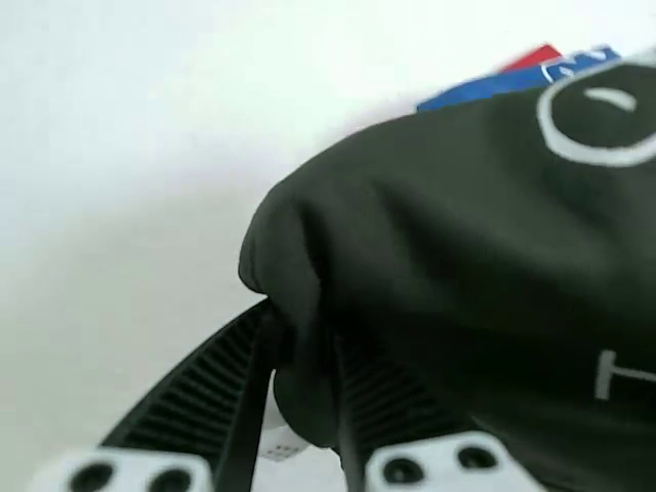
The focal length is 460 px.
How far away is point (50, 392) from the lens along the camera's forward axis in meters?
0.225

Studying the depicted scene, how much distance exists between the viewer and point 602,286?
0.323 feet

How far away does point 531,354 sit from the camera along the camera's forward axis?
0.109 m

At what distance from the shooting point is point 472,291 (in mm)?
109

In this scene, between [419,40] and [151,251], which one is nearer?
[151,251]

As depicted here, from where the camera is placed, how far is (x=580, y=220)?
0.101 m

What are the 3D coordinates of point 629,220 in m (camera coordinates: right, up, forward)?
(0.063, 0.006, 0.097)

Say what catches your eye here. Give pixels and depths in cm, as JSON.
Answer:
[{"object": "white bench", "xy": [123, 155], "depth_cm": 25.1}, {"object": "black shirt", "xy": [460, 256], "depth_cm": 10.7}]

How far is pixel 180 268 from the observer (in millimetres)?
245

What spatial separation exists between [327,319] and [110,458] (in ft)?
0.207

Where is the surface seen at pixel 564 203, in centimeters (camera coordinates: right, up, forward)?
(5.2, 1.0, 10.2)

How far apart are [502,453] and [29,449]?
0.232m

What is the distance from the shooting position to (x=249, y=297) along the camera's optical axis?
0.809 ft

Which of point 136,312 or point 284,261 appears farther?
point 136,312

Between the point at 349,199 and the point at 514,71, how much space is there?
0.735 ft

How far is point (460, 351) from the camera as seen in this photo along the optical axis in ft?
0.376

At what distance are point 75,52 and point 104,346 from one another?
0.162 meters
